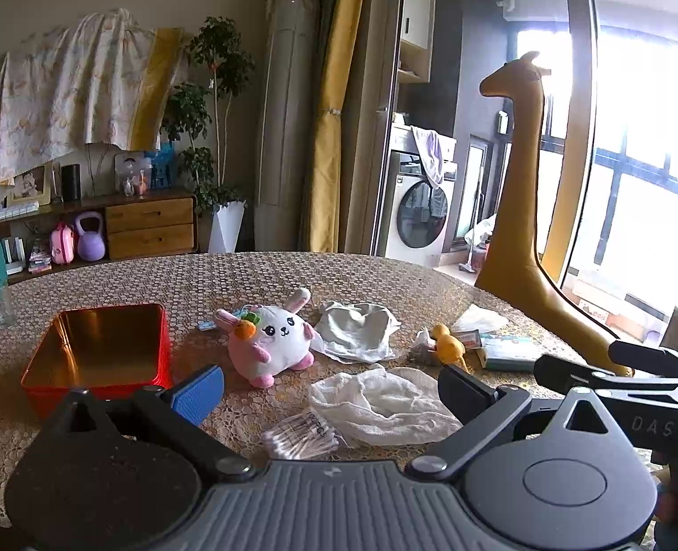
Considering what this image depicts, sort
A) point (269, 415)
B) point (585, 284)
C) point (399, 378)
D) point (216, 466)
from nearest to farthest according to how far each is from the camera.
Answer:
1. point (216, 466)
2. point (269, 415)
3. point (399, 378)
4. point (585, 284)

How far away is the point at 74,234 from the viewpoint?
4.508 feet

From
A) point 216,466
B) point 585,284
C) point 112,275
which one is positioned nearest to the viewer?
point 216,466

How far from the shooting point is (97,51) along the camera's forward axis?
1.15 metres

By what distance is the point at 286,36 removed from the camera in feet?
4.99

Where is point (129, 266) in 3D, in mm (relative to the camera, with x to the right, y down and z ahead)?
(-501, -25, 691)

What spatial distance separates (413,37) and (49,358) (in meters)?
2.75

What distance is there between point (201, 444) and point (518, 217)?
1.07m

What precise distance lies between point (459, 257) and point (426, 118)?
1162mm

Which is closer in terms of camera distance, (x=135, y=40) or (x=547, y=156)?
(x=135, y=40)

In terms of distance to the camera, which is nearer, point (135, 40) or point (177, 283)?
point (177, 283)

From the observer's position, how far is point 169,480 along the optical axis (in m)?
0.05

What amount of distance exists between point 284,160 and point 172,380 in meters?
1.62

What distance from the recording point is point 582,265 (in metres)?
2.05

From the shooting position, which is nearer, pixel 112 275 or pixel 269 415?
pixel 269 415

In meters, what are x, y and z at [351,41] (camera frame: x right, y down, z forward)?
(0.075, -1.278, 1.505)

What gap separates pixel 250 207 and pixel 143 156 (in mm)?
758

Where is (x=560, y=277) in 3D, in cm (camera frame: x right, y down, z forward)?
(81.9, -0.2, 104.1)

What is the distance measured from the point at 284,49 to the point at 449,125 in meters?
1.30

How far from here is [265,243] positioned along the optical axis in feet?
6.65

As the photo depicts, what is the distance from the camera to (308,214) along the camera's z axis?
1.84 m

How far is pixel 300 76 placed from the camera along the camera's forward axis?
5.345 ft

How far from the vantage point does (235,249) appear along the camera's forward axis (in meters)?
2.13
